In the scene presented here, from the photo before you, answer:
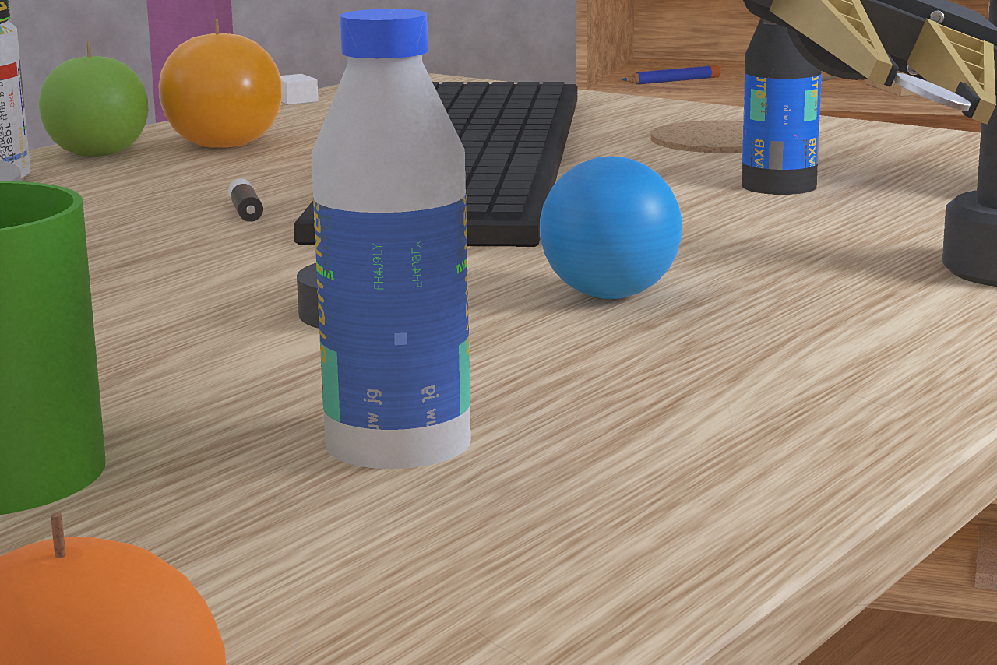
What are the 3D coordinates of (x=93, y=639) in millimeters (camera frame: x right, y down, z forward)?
(-89, 67, 385)

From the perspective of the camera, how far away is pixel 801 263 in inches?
34.87

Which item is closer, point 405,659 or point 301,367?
point 405,659

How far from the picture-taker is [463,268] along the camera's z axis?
627mm

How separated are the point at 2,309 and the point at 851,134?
75.3 cm

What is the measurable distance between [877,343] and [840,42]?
0.268 metres

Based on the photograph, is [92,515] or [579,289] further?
[579,289]

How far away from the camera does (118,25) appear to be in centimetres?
348.9

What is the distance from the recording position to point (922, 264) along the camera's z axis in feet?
2.890

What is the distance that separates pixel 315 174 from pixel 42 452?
5.25 inches

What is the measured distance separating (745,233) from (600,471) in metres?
0.349

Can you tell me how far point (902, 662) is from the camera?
2.130 meters

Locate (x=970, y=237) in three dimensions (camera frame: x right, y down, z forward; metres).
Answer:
(0.225, -0.045, 0.840)

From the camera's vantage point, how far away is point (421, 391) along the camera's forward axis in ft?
2.045

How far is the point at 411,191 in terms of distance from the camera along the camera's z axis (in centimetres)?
60.1

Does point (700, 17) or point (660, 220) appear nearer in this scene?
point (660, 220)

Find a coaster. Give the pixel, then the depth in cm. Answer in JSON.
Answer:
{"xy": [701, 136], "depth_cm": 117.9}

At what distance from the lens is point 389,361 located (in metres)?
0.618
